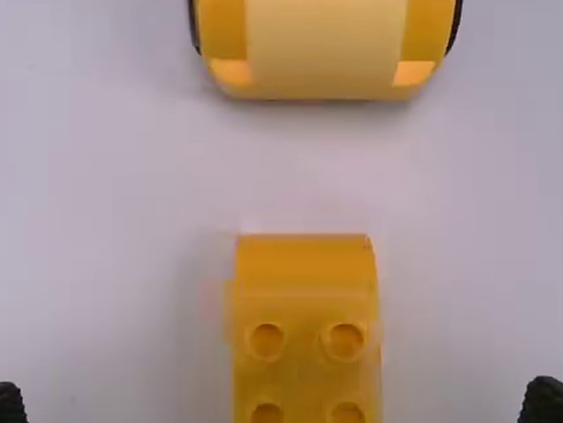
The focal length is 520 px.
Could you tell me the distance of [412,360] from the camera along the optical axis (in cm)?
12.9

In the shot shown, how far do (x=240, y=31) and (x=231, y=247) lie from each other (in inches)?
2.08

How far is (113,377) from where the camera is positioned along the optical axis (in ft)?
0.427

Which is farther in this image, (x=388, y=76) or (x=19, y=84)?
(x=19, y=84)

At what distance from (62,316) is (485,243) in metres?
0.110

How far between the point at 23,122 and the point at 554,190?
5.57 inches

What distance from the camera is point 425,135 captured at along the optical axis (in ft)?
0.446

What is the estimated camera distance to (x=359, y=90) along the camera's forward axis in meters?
0.119

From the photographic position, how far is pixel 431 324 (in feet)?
0.426

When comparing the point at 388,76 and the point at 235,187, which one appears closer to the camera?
the point at 388,76

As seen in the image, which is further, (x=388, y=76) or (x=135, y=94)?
(x=135, y=94)

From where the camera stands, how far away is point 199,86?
139 mm

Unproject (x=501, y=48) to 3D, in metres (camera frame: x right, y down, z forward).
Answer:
(0.058, -0.043, 0.138)

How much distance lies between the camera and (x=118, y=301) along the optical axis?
0.132 meters

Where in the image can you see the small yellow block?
[307,395]

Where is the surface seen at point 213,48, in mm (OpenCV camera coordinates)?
(-15, -37, 116)

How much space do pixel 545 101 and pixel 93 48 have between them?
122 millimetres

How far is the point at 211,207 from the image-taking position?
13.5 centimetres
